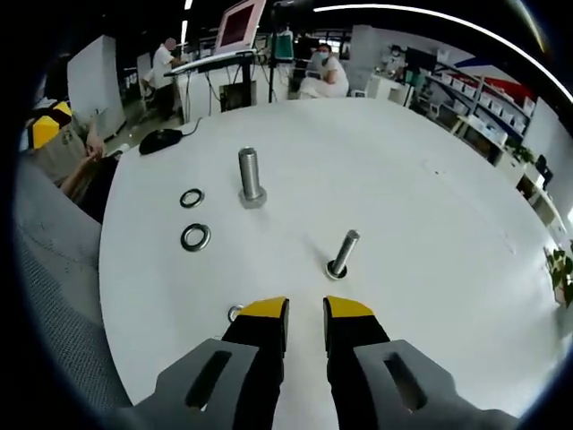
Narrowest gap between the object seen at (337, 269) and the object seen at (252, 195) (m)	0.101
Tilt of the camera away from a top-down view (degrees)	41
